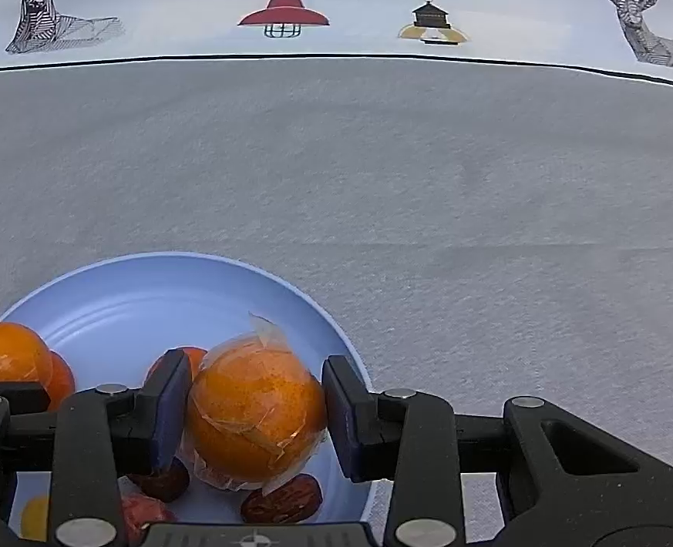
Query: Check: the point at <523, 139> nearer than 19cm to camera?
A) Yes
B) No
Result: B
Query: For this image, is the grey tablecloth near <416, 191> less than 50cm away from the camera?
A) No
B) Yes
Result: B
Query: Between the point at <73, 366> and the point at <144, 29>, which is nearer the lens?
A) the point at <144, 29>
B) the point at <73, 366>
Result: B
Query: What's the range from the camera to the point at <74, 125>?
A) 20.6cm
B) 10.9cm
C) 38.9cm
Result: C
